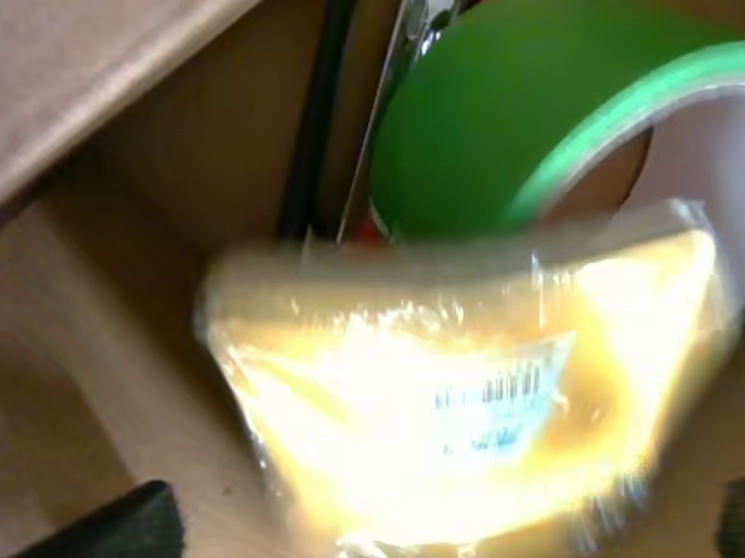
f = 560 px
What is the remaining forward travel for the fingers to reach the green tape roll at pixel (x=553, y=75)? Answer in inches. 1.1 inches
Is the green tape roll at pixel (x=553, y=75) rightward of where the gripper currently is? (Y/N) Y
